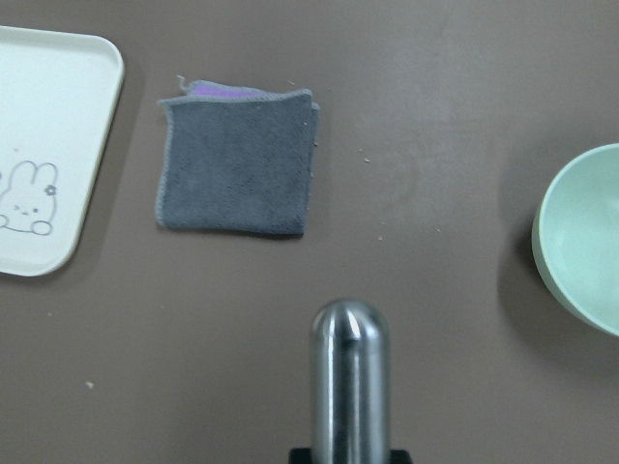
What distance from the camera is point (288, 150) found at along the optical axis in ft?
1.218

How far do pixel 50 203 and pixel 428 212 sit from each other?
1.042 ft

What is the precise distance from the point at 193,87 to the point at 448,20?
235 mm

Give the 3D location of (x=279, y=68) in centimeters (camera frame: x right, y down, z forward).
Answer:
(-2.8, -14.6, 40.1)

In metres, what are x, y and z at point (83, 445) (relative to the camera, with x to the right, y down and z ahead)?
(-0.170, 0.161, 0.333)

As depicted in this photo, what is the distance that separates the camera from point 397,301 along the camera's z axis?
345 mm

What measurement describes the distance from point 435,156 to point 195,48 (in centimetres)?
23.8

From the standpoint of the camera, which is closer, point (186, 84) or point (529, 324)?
point (529, 324)

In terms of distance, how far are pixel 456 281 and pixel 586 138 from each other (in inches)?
6.48

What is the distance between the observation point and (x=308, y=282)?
1.158ft

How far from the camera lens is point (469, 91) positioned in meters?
0.385

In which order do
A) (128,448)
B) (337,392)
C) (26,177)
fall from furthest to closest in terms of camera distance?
(26,177) → (128,448) → (337,392)

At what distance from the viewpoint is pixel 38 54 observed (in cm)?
41.9

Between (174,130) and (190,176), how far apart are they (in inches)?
1.83

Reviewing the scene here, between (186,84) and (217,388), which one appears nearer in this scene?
(217,388)

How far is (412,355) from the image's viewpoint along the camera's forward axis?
0.334 metres

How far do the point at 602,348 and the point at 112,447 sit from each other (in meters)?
0.369

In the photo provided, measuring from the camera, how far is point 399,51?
15.69 inches

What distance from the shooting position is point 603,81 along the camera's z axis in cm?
37.9

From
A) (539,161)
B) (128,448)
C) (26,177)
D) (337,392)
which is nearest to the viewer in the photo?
(337,392)

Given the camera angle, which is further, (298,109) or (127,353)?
(298,109)

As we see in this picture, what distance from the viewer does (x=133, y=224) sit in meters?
0.373

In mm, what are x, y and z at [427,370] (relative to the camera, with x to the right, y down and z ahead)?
(87, 104, 331)
